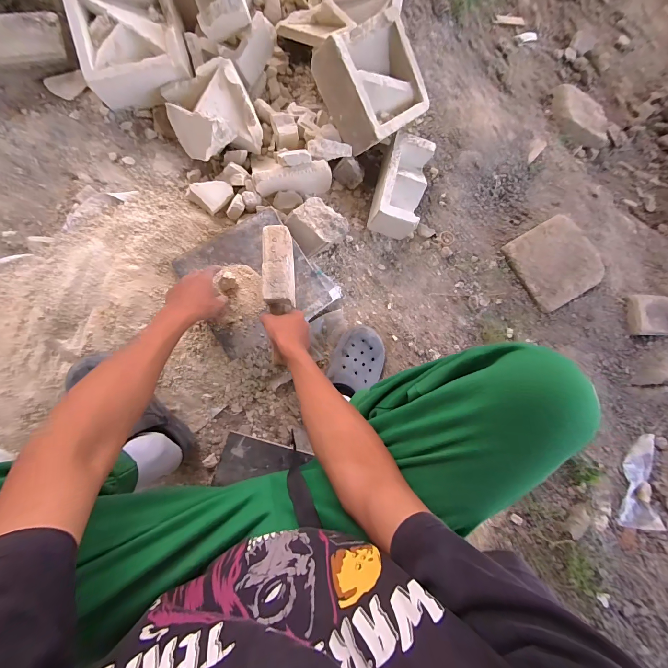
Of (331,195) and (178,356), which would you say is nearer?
(178,356)

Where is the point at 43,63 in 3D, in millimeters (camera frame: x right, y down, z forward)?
(-614, -572, 646)

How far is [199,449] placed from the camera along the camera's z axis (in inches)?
26.18

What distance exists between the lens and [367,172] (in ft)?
2.566

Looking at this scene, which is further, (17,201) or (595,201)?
(595,201)

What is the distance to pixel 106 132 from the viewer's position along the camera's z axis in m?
0.685

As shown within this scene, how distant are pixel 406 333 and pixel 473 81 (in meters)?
0.734

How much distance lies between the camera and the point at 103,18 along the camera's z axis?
2.019 feet

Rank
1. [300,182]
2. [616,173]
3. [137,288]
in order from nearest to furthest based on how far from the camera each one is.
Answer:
[137,288] → [300,182] → [616,173]

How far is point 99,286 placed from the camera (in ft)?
1.942

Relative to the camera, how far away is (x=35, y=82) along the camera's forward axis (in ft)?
2.153

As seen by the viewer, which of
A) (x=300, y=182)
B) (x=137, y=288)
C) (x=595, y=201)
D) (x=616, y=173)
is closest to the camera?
(x=137, y=288)

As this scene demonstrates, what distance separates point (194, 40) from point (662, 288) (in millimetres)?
1309

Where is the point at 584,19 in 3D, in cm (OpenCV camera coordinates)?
(92.7, -116.1, 113.0)

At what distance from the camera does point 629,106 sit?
1138mm

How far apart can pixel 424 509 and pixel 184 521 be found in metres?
0.268

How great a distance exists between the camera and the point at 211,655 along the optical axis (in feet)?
0.666

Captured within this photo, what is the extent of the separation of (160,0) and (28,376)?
80.0 centimetres

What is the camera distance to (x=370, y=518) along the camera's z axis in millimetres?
311

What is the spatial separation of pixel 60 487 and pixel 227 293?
43.0cm

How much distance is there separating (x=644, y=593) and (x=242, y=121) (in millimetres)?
1441

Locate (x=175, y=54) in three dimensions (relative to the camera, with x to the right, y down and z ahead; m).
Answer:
(-0.317, -0.557, 0.610)
